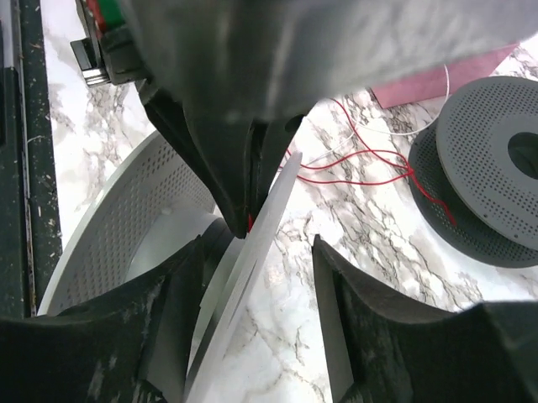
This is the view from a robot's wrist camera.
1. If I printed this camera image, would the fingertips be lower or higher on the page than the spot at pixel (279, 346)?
higher
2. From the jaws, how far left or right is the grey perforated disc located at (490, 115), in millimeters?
right 234 millimeters
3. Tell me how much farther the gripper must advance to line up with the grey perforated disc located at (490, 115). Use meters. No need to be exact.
0.20 meters
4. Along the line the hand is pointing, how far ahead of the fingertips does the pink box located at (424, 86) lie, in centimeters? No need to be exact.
27 centimeters
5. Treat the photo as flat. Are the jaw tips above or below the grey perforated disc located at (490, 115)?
below
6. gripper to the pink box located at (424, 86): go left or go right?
right
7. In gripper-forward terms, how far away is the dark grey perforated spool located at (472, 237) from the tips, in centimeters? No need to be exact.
11 centimeters
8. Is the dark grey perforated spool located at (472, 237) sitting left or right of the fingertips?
right
